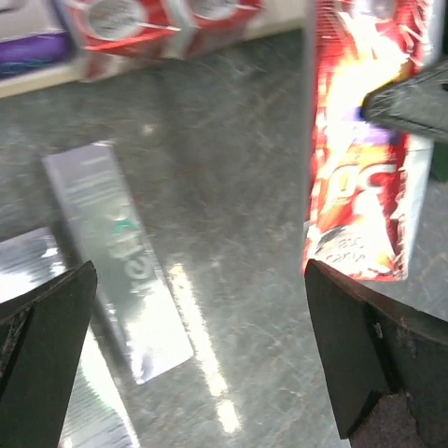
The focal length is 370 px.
Which way should the silver toothpaste box at x=110, y=238 slide to get closer to the centre of the photo, right or left?
right
Hit the silver toothpaste box at x=110, y=238 from its left side, as seen in the image: would it move toward the picture's middle?
yes
